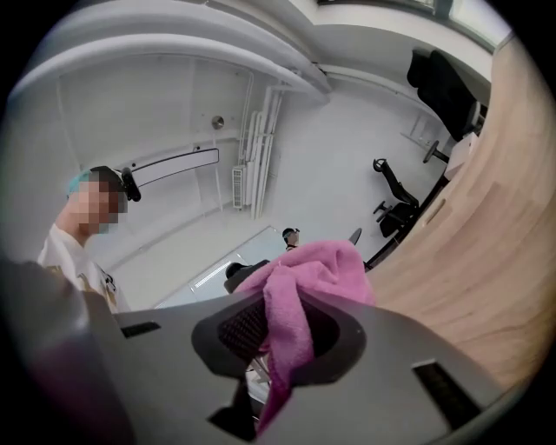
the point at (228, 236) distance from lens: 2.717 meters
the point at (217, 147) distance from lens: 2.080 meters
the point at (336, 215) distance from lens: 2.244 meters
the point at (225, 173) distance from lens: 2.563 meters
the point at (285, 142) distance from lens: 2.264 meters
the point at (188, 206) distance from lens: 2.340 meters
